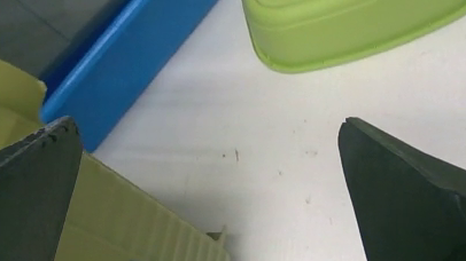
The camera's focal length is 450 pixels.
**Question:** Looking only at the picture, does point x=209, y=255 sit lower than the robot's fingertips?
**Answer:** yes

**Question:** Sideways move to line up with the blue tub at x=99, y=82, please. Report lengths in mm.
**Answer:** left 139 mm

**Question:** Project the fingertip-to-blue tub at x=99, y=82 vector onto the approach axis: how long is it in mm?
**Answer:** approx. 255 mm

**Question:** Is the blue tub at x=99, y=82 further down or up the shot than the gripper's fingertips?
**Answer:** up

